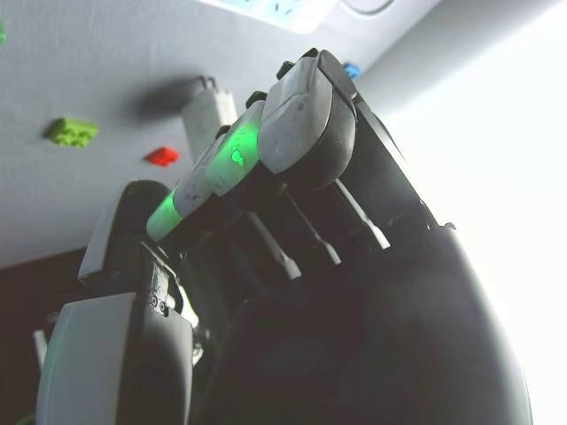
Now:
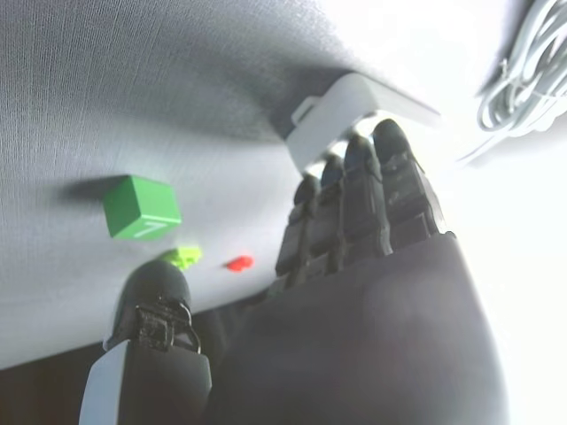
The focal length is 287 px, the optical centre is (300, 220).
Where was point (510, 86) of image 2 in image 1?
out of view
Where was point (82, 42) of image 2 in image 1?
out of view
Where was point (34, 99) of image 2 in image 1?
out of view
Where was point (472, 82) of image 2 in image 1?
out of view
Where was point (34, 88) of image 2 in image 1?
out of view
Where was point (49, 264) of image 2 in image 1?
out of view
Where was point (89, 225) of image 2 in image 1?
out of view
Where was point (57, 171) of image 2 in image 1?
out of view
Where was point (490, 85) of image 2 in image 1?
out of view
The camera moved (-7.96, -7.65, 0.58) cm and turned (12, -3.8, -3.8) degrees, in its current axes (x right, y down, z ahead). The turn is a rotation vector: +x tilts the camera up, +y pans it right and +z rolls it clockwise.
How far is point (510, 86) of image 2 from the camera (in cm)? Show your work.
Same point in image 1: out of view, so can't triangulate
Depth by eye ~ 24.5 cm
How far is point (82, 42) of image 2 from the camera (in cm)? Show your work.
Same point in image 1: out of view, so can't triangulate
Depth by eye ~ 9.8 cm
